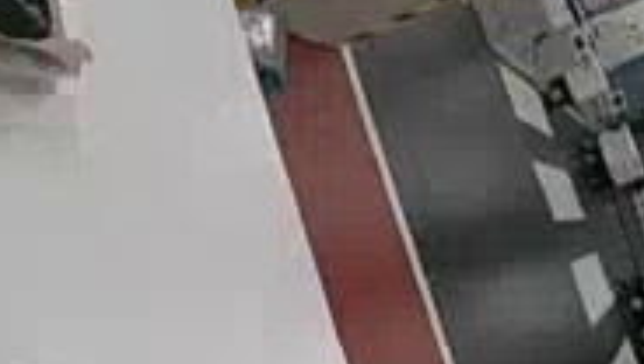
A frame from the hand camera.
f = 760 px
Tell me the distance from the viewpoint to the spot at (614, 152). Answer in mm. 10419 mm
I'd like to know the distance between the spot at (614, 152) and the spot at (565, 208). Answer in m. 3.706 m
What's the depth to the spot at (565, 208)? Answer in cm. 720.5 cm
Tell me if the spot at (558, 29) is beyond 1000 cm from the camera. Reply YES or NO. NO
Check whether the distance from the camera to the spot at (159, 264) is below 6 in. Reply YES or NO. NO
